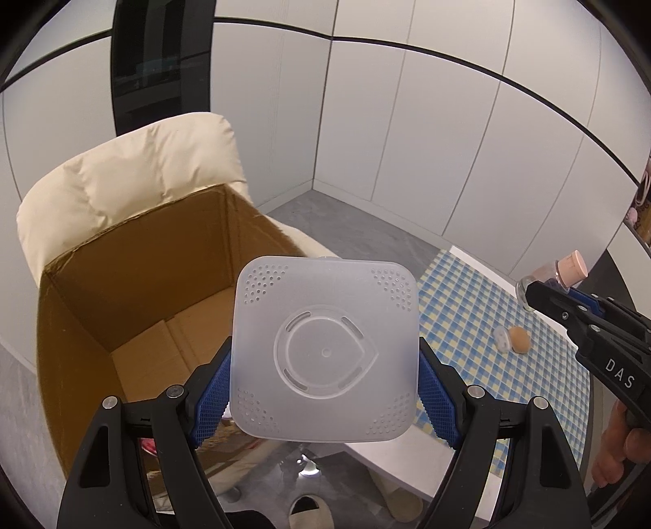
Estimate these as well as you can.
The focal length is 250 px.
1. Quick one: depth of the point at (386, 268)? Tell me briefly.
About 0.106m from the camera.
2. I want to know how far the point at (250, 453) is from the point at (191, 91). Tell me briefly.
Somewhere around 1.022m.
3. Tell me which of the point at (191, 91) and the point at (441, 153) is more distant from the lens. Answer in a sentence.
I'd go with the point at (441, 153).
4. Give an estimate of the distance between the point at (441, 153) and the point at (467, 315). Answer in a sentence.
It comes to 0.962m.
5. Where along the depth axis is the point at (425, 230), counting from the camera? Tell me briefly.
About 1.351m from the camera.
6. what is distance of the point at (250, 453) to the camera
Answer in a sentence.
It's roughly 0.282m from the lens.
7. Give me the range from the camera to the point at (348, 467). Tell me briefly.
0.594m or so.
8. Given 0.33m, is the point at (467, 315) nearer the camera than that?
no
